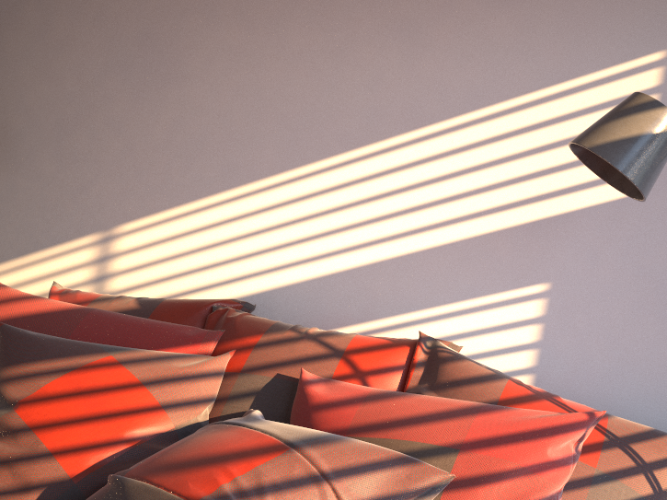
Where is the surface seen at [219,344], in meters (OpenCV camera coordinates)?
(-0.33, 0.27, 2.31)

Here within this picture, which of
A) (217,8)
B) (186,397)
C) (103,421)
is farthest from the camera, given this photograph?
(217,8)

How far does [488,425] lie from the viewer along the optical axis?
1.69 metres

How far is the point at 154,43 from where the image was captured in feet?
9.60

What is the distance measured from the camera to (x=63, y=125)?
10.1 ft

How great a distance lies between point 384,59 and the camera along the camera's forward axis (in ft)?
8.29

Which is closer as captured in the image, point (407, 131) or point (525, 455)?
point (525, 455)

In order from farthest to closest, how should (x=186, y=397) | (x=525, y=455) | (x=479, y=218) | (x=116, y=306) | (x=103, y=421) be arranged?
(x=116, y=306), (x=479, y=218), (x=186, y=397), (x=103, y=421), (x=525, y=455)

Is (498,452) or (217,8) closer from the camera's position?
(498,452)

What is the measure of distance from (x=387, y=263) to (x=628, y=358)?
74 centimetres

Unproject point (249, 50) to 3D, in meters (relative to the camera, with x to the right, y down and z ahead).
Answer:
(-0.28, -0.65, 2.75)

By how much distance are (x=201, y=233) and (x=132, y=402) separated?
0.92m

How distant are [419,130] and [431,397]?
92cm

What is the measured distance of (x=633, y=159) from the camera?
5.24ft

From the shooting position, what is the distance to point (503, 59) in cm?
236

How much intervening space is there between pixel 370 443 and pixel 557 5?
1.38 meters

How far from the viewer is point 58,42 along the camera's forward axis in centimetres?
313

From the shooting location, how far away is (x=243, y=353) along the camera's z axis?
2230 millimetres

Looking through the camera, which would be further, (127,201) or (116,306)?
(127,201)

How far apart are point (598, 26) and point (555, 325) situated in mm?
815

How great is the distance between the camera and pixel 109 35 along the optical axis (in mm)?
3021

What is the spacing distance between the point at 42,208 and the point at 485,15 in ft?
5.75

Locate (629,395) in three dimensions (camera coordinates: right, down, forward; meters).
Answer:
(0.78, 0.38, 2.11)
